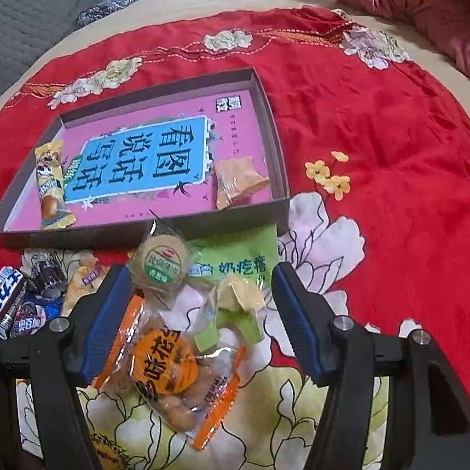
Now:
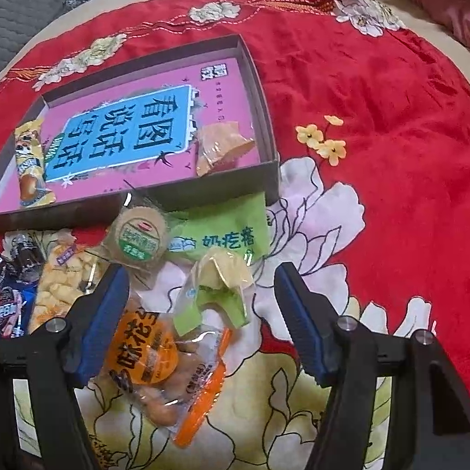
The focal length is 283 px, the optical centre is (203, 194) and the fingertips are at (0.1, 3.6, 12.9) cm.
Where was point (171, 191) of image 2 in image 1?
[192, 221]
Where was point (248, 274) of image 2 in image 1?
[260, 297]
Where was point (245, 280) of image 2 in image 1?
[258, 302]
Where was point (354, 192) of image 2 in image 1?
[356, 225]
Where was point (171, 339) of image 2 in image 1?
[191, 354]
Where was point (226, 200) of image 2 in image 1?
[241, 230]
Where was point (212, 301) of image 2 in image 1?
[228, 321]
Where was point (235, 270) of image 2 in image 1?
[250, 294]
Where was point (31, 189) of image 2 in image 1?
[52, 210]
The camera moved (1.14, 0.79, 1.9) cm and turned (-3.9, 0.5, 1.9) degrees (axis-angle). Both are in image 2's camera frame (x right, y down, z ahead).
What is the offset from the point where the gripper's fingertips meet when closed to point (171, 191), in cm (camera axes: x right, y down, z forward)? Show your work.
In image 1: (192, 221)
Lens distortion: small
Corrected for the turn = (192, 221) rotated by (3.9, -0.5, -1.9) degrees = (190, 202)
Shift in x = 190 - 171 = 19 px
Pixels from centre = 190 - 203 = -13 px
Depth = (focal length × move right - pixels from centre × move ahead) / shift = (283 × 1.14 - (-13) × 1.9) / 19 = (322.62 - (-24.7)) / 19 = 347.32 / 19 = 18.3 cm
Right of the camera = (x - centre x) × depth / focal length = (171 - 203) × 18.3 / 283 = -2.1 cm
Down from the camera = (y - centre y) × depth / focal length = (191 - 194) × 18.3 / 283 = -0.2 cm
Offset = (right, down, depth) - fingertips = (-2.1, -0.2, 18.3) - (0.1, 3.6, 12.9) = (-2.2, -3.8, 5.4) cm
Between the fingers? no
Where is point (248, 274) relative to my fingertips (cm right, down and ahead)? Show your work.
In image 1: (260, 297)
Lens distortion: too large to triangulate
Estimated depth ≈ 14.5 cm
Right of the camera = (x - centre x) × depth / focal length = (248 - 203) × 14.5 / 283 = 2.3 cm
Down from the camera = (y - centre y) × depth / focal length = (274 - 194) × 14.5 / 283 = 4.1 cm
Offset = (right, down, depth) - fingertips = (2.3, 4.1, 14.5) - (0.1, 3.6, 12.9) = (2.2, 0.5, 1.6) cm
Between the fingers? maybe
